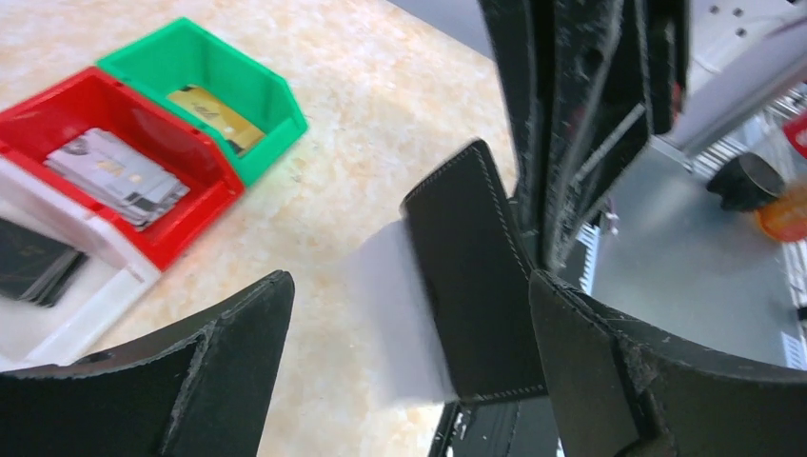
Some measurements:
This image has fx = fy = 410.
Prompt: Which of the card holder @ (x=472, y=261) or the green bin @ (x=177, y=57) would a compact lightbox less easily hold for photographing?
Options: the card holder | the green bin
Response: the green bin

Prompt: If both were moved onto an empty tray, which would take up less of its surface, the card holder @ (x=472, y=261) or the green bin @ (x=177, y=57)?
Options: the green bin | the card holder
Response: the card holder

